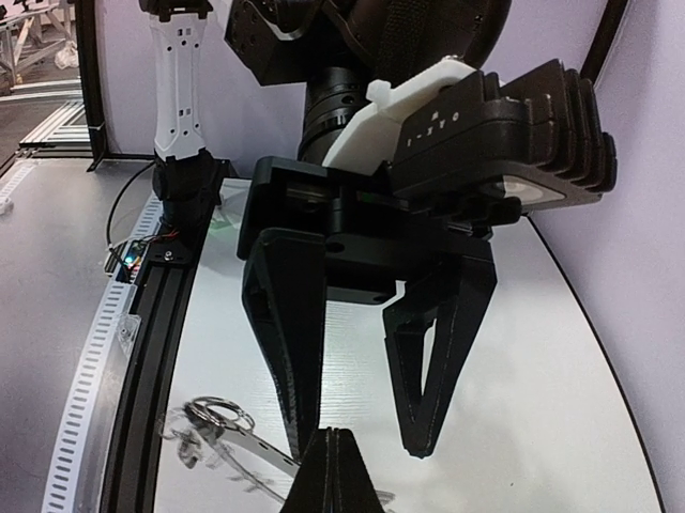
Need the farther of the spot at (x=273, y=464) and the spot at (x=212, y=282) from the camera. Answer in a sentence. In terms of distance to the camera, between the spot at (x=273, y=464) and the spot at (x=212, y=282) the larger belongs to the spot at (x=212, y=282).
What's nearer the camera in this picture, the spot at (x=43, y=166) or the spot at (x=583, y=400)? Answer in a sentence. Of the spot at (x=43, y=166) and the spot at (x=583, y=400), the camera is closer to the spot at (x=583, y=400).
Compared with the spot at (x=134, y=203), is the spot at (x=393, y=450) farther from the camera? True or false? False
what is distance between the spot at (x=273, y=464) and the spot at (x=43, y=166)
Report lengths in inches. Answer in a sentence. The distance separating the spot at (x=273, y=464) and the spot at (x=43, y=166) is roughly 30.8 in.
